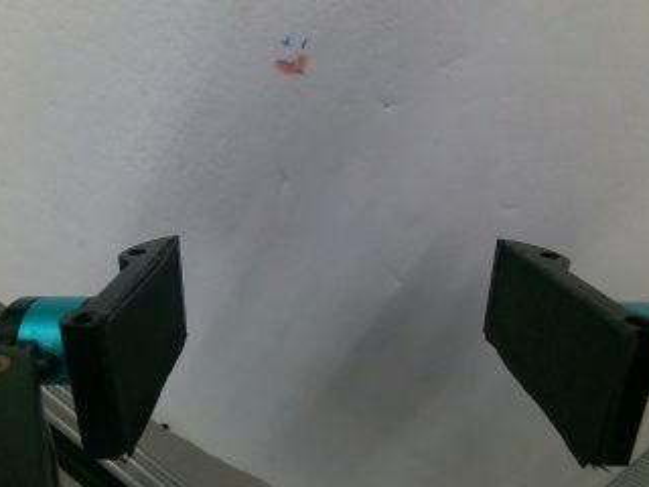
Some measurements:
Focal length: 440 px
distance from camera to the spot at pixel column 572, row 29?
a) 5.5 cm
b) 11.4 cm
b) 11.4 cm
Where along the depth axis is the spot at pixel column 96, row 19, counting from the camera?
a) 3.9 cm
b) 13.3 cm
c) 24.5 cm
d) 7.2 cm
b) 13.3 cm
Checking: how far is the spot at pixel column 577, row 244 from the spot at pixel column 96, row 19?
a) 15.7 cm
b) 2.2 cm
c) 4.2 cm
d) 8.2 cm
a) 15.7 cm
